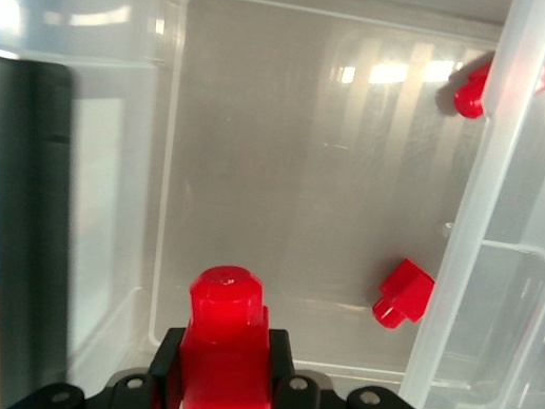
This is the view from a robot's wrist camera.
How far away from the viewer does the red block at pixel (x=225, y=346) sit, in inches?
The camera is 5.4 in from the red block at pixel (x=225, y=346).

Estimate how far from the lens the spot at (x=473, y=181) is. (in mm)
Roughly 184 mm.

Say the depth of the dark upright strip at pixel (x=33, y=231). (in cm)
Depth: 16.5 cm.

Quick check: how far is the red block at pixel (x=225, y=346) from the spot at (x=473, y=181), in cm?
Looks like 12.9 cm.

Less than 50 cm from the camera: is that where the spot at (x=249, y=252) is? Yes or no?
yes

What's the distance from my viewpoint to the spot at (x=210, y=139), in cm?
I'd say 33.2 cm.

